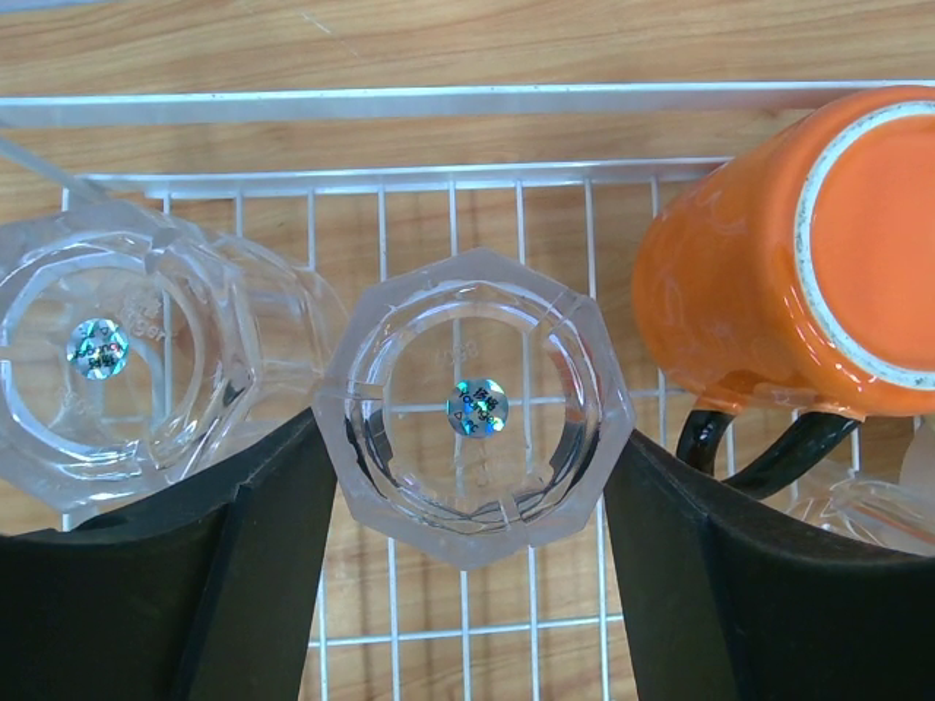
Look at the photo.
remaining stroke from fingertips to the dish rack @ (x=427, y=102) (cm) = 7
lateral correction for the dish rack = left
